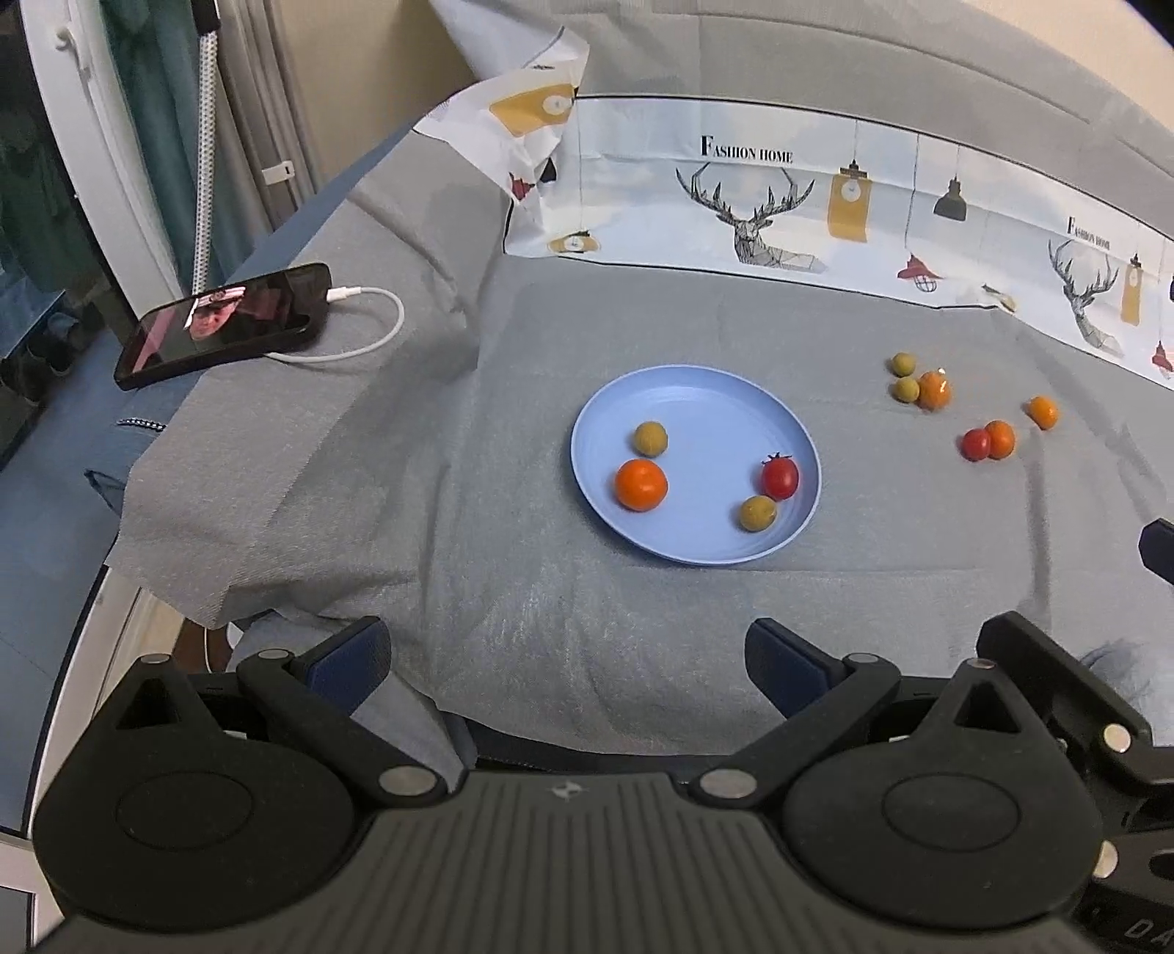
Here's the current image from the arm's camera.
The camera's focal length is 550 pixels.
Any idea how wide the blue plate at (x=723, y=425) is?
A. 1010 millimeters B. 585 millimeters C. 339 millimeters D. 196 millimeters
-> D. 196 millimeters
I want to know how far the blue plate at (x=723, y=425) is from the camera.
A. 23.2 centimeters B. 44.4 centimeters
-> B. 44.4 centimeters
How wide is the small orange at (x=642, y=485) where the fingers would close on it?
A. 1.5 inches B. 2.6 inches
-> A. 1.5 inches
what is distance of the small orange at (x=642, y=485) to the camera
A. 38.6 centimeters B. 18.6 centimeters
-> A. 38.6 centimeters
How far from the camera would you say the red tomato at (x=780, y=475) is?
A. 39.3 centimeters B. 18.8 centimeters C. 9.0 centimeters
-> A. 39.3 centimeters
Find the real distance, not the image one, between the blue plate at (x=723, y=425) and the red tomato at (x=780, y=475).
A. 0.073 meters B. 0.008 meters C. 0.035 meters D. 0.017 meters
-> A. 0.073 meters
